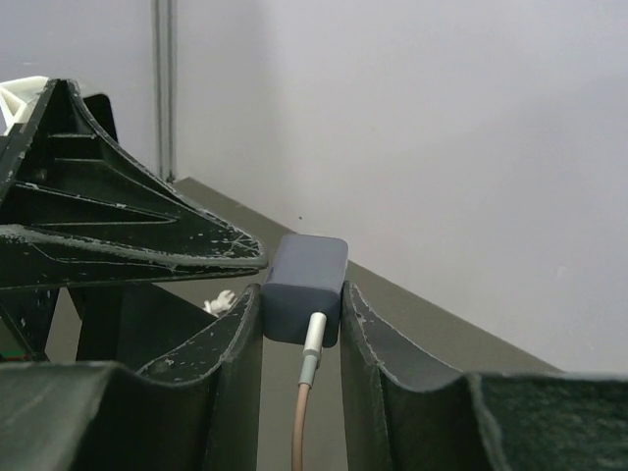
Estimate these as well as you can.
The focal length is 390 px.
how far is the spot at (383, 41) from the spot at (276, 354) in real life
About 56.8 cm
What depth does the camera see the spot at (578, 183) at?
About 51.1 cm
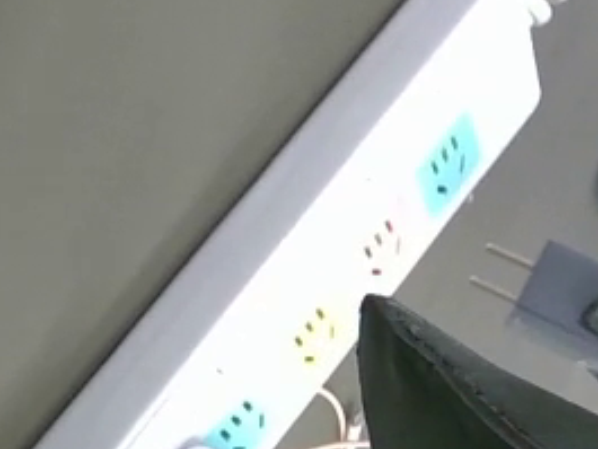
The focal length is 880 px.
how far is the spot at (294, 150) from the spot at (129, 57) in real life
About 7.9 cm
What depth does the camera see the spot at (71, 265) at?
About 25.6 cm
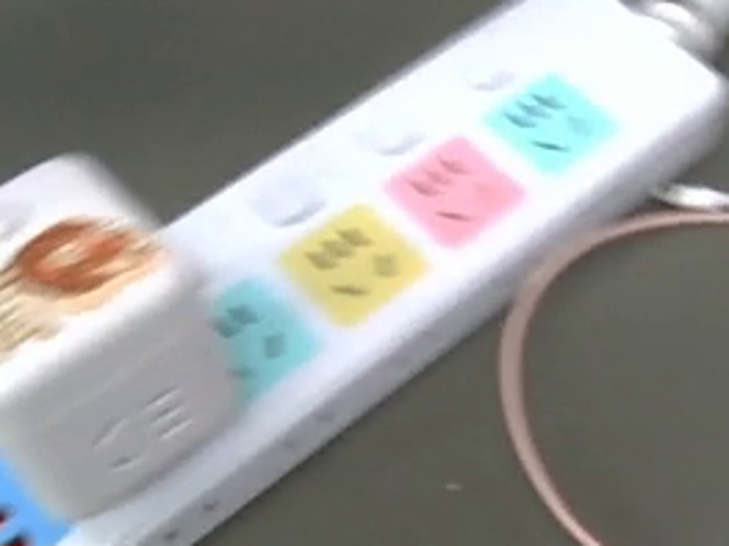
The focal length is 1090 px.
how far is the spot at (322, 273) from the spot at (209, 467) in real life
About 6.9 cm
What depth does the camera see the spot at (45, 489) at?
About 25.6 cm
